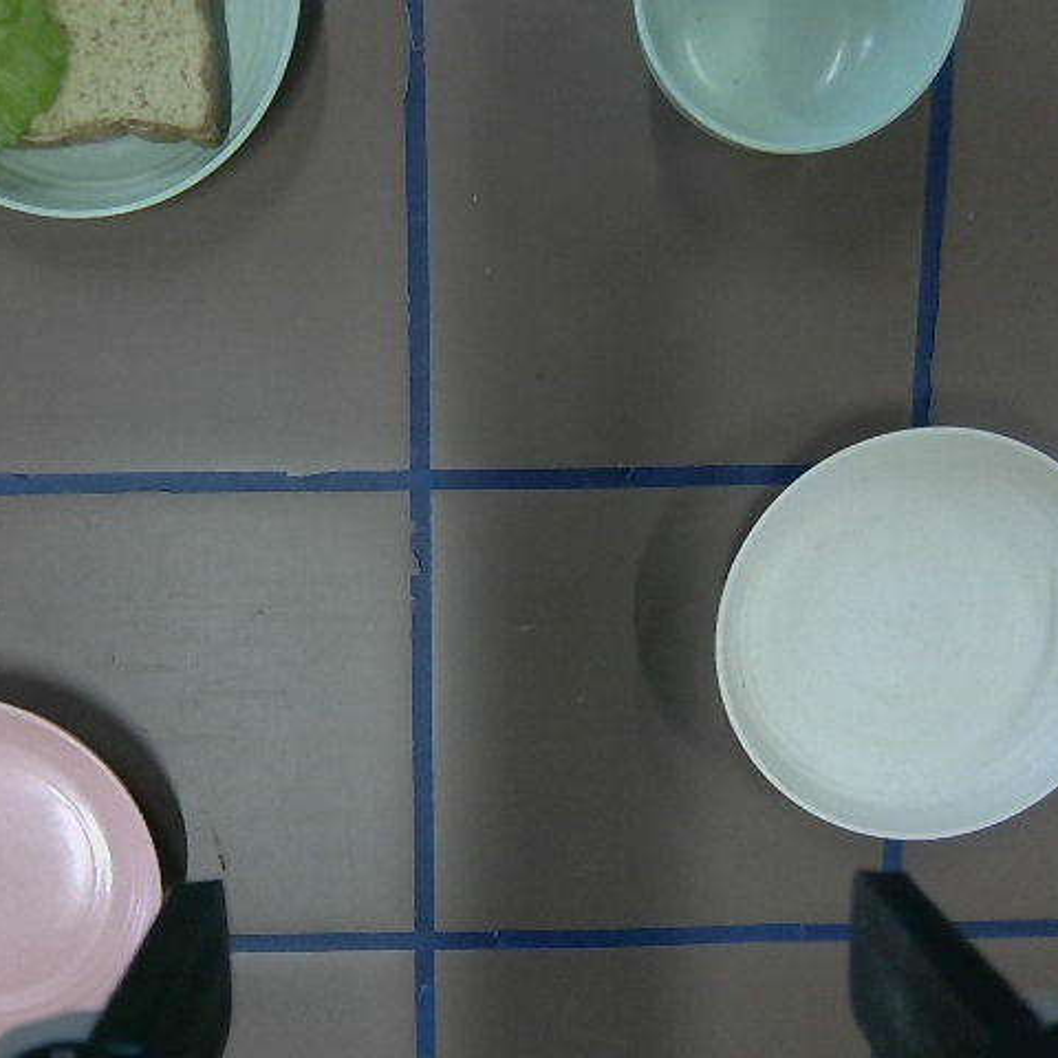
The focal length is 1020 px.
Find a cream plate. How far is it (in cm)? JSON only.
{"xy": [929, 616], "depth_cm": 50.4}
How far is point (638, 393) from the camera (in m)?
0.493
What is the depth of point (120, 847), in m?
0.516
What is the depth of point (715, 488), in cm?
50.0
